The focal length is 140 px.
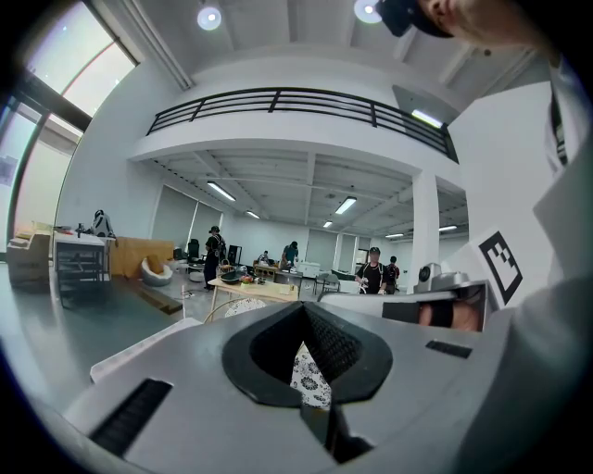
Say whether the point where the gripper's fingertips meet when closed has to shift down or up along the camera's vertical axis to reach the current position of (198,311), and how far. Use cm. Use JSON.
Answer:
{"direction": "down", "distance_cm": 131.7}

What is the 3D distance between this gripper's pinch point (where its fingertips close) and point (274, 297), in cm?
182.3

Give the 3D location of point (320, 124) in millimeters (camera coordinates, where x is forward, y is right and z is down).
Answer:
(1315, 234, -1238)

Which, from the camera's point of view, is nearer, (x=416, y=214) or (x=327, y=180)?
(x=416, y=214)

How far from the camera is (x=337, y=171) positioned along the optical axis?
2136 mm

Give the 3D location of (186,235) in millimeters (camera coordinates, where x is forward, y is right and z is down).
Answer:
(3996, -3798, 15)

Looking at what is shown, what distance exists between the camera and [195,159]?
2.185 metres

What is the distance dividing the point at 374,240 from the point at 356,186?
3.216m

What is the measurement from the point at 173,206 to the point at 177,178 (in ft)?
2.757

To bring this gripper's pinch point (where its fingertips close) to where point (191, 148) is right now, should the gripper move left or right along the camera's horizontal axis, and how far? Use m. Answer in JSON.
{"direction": "left", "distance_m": 1.505}

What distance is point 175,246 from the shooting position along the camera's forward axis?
357.2 cm

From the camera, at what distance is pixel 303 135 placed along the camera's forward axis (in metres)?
1.303

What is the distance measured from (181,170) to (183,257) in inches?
110.71

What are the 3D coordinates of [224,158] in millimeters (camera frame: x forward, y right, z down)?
(2137, -1321, -1361)

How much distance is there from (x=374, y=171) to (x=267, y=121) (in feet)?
5.452

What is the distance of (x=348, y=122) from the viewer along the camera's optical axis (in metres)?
1.306

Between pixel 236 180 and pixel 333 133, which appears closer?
pixel 333 133

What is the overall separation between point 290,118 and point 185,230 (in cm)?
465.8

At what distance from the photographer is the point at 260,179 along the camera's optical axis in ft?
9.100

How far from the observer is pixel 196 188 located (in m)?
3.821

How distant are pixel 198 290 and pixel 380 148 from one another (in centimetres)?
430.3

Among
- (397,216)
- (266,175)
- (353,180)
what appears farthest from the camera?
(397,216)

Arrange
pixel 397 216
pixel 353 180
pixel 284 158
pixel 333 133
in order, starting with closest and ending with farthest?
1. pixel 333 133
2. pixel 284 158
3. pixel 353 180
4. pixel 397 216

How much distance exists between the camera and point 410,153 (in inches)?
49.86

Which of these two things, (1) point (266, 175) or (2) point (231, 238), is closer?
(1) point (266, 175)

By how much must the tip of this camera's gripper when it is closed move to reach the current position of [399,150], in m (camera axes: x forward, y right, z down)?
(1.160, 1.158, -1.039)

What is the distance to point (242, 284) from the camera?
180.3 centimetres
